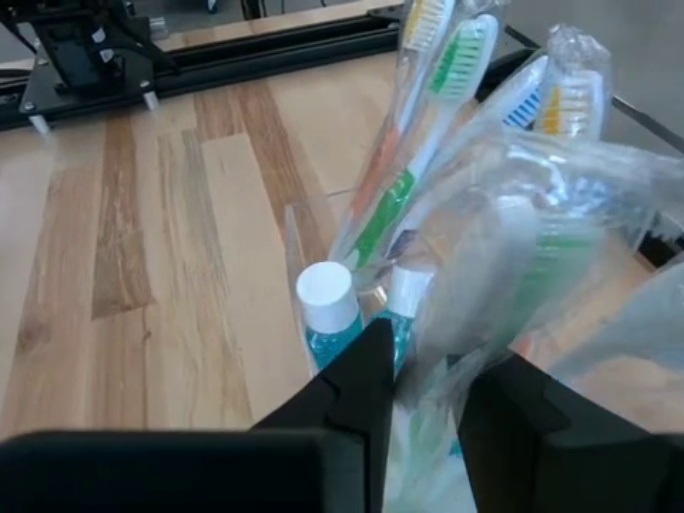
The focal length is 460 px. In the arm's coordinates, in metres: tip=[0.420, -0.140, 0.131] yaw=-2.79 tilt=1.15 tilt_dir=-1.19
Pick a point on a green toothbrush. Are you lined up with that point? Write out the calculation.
Green toothbrush: at (456, 77)
Where the gripper would land if it went straight down: below the image
Offset right in the image ≈ 0.018 m
Offset up in the image ≈ 0.097 m
Image right, in the arm's axes = (cos(yaw), sin(yaw)) = (cos(-2.79), sin(-2.79)) = (-0.939, -0.344)
Image up, in the arm's axes = (-sin(yaw), cos(yaw)) = (0.344, -0.939)
Move = offset right · image right + offset up · image up = 0.018 · (-0.939, -0.344) + 0.097 · (0.344, -0.939) = (0.016, -0.097) m
Target = tip + move = (0.420, -0.140) + (0.016, -0.097) = (0.436, -0.237) m
Length of the move = √(0.016² + (-0.097)²) = 0.098 m
Lined up (within 0.02 m)? 0.098 ≥ 0.02, so no
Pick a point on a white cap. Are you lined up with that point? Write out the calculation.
White cap: at (327, 297)
Where the gripper would land if it went straight down: below the image
Offset right in the image ≈ -0.032 m
Offset up in the image ≈ 0.052 m
Image right, in the arm's axes = (cos(yaw), sin(yaw)) = (cos(-2.79), sin(-2.79)) = (-0.939, -0.344)
Image up, in the arm's axes = (-sin(yaw), cos(yaw)) = (0.344, -0.939)
Move = offset right · image right + offset up · image up = -0.032 · (-0.939, -0.344) + 0.052 · (0.344, -0.939) = (0.048, -0.038) m
Target = tip + move = (0.420, -0.140) + (0.048, -0.038) = (0.468, -0.178) m
Length of the move = √(0.048² + (-0.038)²) = 0.061 m
Lined up (within 0.02 m)? 0.061 ≥ 0.02, so no
